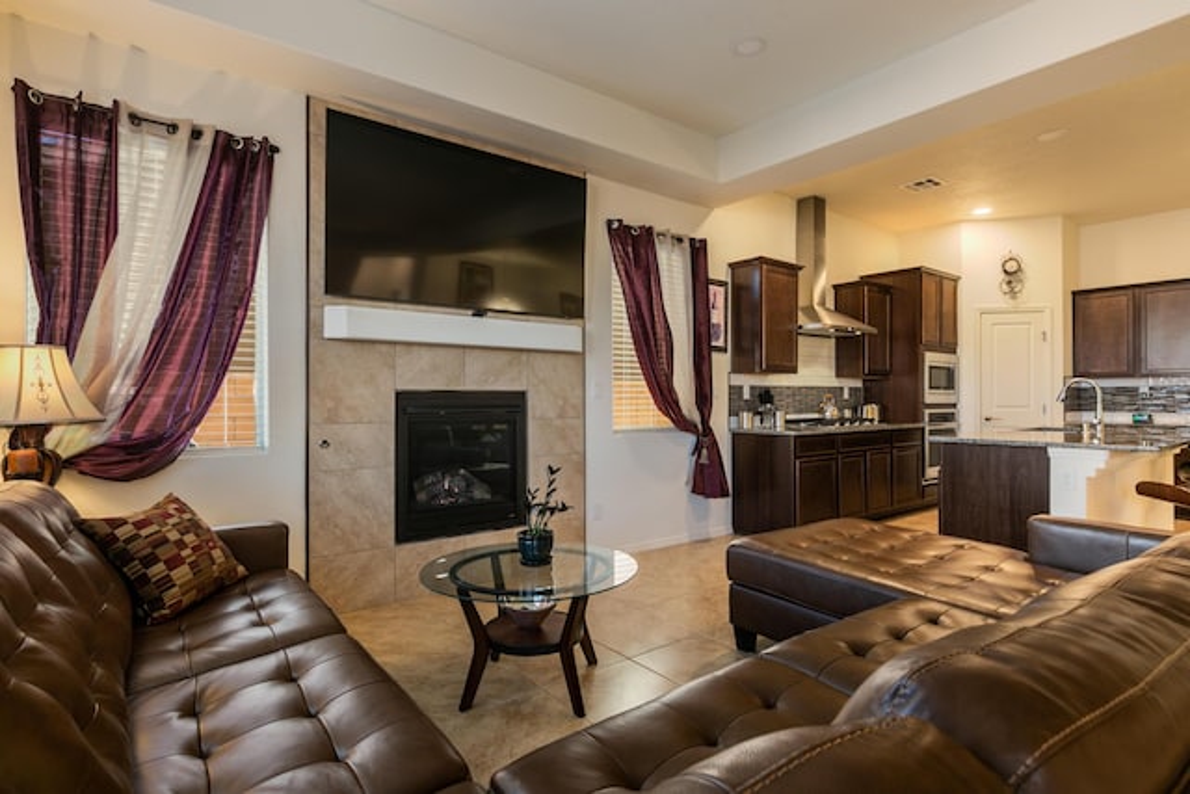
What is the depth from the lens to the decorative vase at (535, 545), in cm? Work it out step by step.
Edges: (535, 529), (535, 566)
Physical size across the view ≈ 15.6 cm
Size in pixels = 566 - 529 = 37 px
Focal length ≈ 620 px
Depth = focal length * physical size / size in pixels = 620 * 15.6 / 37 = 261.4 cm
